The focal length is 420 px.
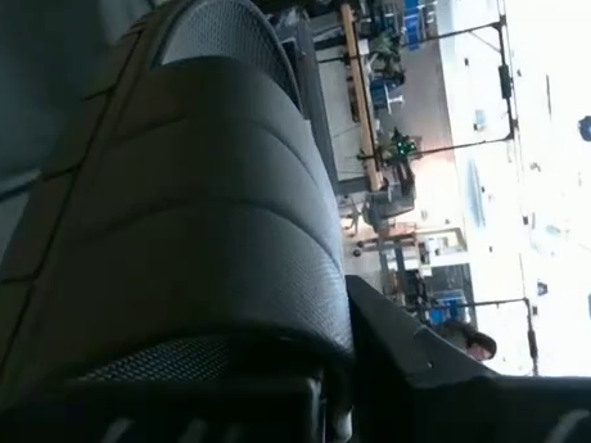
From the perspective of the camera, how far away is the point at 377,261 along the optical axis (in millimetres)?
3901

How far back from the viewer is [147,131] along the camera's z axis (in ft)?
0.29

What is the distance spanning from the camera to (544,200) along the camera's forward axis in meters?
3.73

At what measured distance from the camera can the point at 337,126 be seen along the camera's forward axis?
319.7 cm

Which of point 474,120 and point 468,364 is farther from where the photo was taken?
point 474,120

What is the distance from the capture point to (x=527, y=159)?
12.188 ft

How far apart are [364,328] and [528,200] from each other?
4.28 metres

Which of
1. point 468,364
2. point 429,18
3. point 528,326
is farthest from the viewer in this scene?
point 528,326

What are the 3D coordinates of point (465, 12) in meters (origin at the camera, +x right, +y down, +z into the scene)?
(1.489, -1.831, 3.612)

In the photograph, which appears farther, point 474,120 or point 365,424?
point 474,120

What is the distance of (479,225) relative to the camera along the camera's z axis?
388.7 centimetres

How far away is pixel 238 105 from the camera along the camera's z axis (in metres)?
0.09

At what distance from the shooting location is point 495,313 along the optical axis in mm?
3976

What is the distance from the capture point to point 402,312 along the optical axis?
0.08 m

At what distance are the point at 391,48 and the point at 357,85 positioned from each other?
528mm

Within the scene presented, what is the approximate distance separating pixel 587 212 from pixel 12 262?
429.3 cm

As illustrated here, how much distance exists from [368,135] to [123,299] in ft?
10.07

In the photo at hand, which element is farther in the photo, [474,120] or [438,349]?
[474,120]

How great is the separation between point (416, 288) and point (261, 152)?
401.7 centimetres

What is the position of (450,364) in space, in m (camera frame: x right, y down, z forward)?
(0.023, 0.022, 0.062)

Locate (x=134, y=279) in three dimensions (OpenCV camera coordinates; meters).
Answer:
(-0.026, 0.009, 0.067)

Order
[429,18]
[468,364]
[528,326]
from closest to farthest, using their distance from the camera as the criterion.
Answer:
1. [468,364]
2. [429,18]
3. [528,326]
